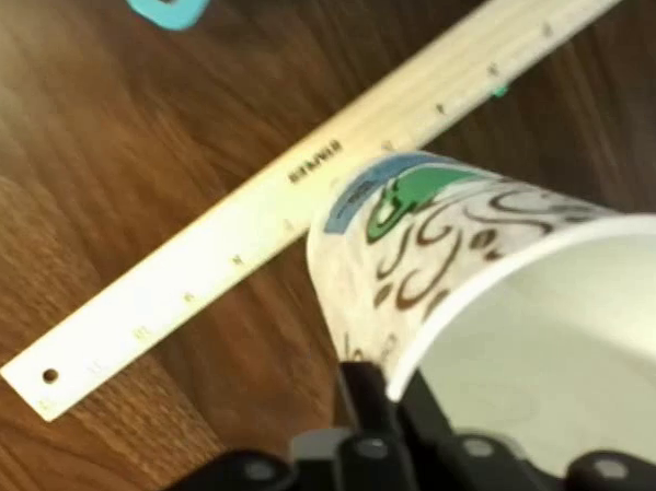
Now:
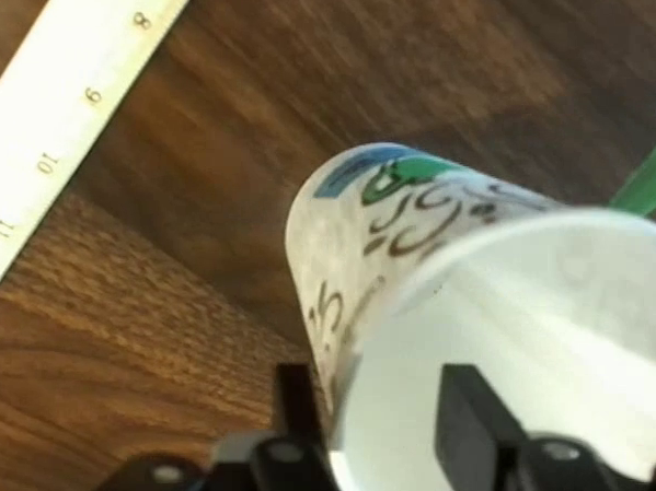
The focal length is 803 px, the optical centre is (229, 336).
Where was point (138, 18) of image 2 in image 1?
[236, 257]
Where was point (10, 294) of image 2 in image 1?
[79, 413]
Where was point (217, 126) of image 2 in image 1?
[262, 338]
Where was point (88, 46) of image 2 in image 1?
[195, 266]
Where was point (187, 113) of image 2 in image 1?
[245, 324]
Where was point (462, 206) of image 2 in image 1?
moved
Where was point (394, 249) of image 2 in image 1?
moved
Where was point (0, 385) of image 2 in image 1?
[45, 478]
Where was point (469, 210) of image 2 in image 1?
moved
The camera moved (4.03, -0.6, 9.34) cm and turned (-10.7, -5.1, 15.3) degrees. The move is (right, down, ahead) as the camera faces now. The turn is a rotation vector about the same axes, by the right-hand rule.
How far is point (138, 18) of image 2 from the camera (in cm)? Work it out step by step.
In image 1: (236, 257)
Lens distortion: small
Without the rotation = (236, 257) rotated by (10.7, 5.1, -15.3) degrees = (266, 93)
Shift in x = 266 - 138 = 128 px
Pixels from centre = 266 - 229 = 37 px
Depth = (focal length × move right - pixels from centre × move ahead) / shift = (803 × 4.03 - 37 × 9.34) / 128 = (3236.09 - 345.58) / 128 = 2890.51 / 128 = 22.6 cm
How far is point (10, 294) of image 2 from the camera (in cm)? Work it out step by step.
In image 1: (79, 413)
Lens distortion: small
Without the rotation = (79, 413) rotated by (10.7, 5.1, -15.3) degrees = (157, 291)
Shift in x = 157 - 10 = 147 px
Pixels from centre = 157 - 229 = -72 px
Depth = (focal length × move right - pixels from centre × move ahead) / shift = (803 × 4.03 - (-72) × 9.34) / 147 = (3236.09 - (-672.48)) / 147 = 3908.57 / 147 = 26.6 cm
